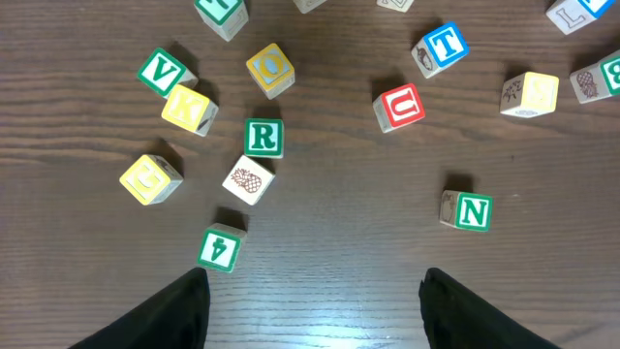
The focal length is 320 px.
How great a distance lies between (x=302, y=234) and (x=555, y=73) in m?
0.282

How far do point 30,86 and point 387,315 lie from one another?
0.379 metres

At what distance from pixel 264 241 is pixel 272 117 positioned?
0.367 ft

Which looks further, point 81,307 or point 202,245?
point 81,307

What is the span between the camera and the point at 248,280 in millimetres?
282

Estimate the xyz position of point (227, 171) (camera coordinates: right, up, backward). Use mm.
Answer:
(-76, 3, -282)

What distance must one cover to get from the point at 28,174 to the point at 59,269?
0.088 metres

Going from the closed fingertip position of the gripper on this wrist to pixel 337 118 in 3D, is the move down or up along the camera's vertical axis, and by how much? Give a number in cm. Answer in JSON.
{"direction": "up", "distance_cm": 8.5}

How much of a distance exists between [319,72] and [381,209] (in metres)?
0.137

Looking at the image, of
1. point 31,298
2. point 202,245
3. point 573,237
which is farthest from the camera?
point 573,237

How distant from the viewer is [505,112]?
0.289 m

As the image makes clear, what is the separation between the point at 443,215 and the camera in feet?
0.929

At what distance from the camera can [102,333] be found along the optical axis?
63mm

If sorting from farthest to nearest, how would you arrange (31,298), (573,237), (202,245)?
(573,237)
(31,298)
(202,245)

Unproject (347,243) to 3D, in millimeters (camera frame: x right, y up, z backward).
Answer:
(32, -62, -286)

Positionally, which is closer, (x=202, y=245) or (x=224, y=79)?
(x=202, y=245)

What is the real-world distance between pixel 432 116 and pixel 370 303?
181mm

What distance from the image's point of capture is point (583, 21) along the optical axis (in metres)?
0.274

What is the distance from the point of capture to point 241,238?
257 millimetres

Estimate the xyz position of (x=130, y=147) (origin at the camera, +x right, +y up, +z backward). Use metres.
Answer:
(-0.162, 0.024, -0.279)

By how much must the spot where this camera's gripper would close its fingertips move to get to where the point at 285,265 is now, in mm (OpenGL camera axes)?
(-23, -47, -188)

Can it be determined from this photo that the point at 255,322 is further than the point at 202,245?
Yes

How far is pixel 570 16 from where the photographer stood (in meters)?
0.280

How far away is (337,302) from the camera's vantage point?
0.936 feet

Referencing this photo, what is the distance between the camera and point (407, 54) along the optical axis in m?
0.289

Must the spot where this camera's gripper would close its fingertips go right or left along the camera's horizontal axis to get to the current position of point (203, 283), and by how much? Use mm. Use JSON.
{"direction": "left", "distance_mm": 32}

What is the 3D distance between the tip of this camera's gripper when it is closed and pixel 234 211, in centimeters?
19.9
